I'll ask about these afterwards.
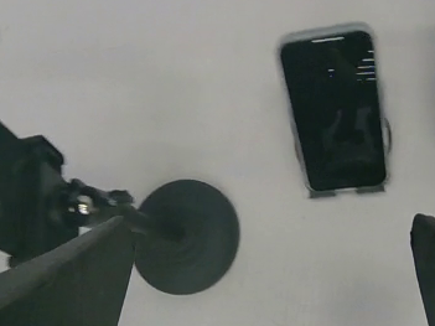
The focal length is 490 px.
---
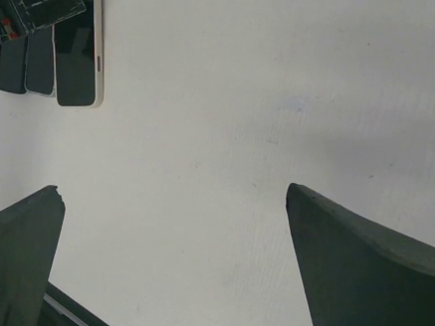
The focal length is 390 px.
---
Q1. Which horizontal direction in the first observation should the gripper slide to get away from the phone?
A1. Left.

